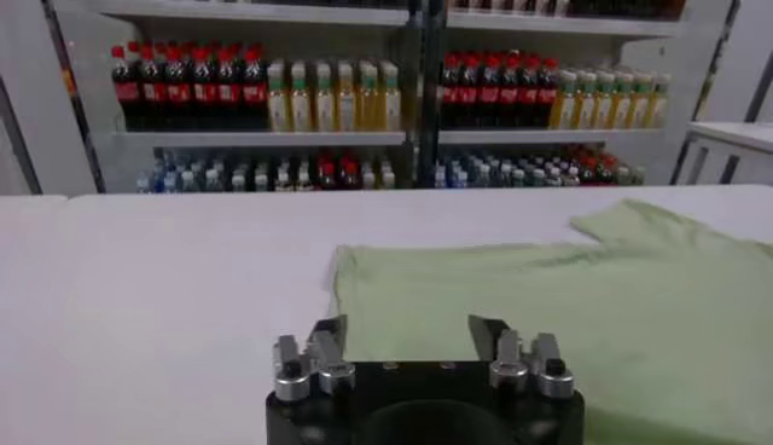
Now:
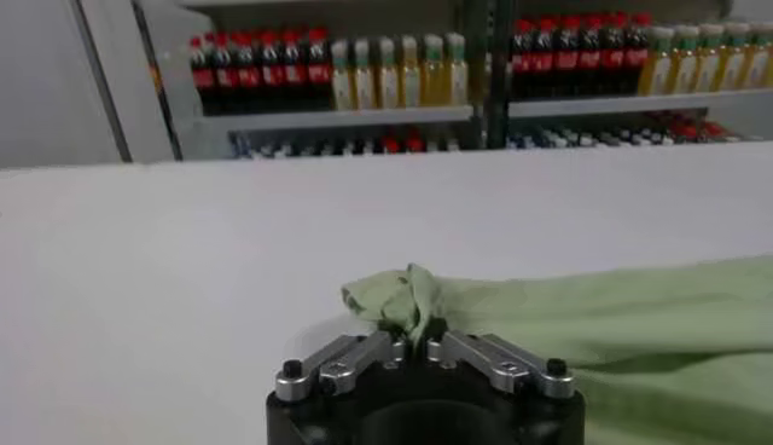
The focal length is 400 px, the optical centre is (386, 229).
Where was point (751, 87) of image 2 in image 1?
[636, 127]
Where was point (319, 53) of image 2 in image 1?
[254, 73]
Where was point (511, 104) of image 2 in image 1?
[441, 132]
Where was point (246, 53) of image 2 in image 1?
[176, 68]
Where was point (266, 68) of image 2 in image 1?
[198, 85]
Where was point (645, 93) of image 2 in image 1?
[555, 128]
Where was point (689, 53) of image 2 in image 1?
[588, 95]
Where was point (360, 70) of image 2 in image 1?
[296, 93]
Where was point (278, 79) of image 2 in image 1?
[210, 96]
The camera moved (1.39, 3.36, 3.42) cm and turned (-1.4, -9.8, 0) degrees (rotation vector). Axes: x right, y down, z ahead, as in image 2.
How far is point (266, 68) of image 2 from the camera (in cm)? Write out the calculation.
In image 1: (198, 85)
Lens distortion: small
Corrected for the turn = (198, 85) rotated by (1.4, 9.8, 0) degrees = (275, 83)
Shift in y = 83 - 68 = 15 px
Pixels from centre = 83 - 229 = -146 px
Depth = (focal length · move down - pixels from centre · move ahead) / shift = (400 · 3.36 - (-146) · 3.42) / 15 = (1344 - (-499.32)) / 15 = 1843.32 / 15 = 122.9 cm
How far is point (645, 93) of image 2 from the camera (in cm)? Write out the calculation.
In image 1: (555, 128)
Lens distortion: small
Corrected for the turn = (555, 128) rotated by (1.4, 9.8, 0) degrees = (644, 107)
Shift in y = 107 - 93 = 14 px
Pixels from centre = 107 - 229 = -122 px
Depth = (focal length · move down - pixels from centre · move ahead) / shift = (400 · 3.36 - (-122) · 3.42) / 14 = (1344 - (-417.24)) / 14 = 1761.24 / 14 = 125.8 cm
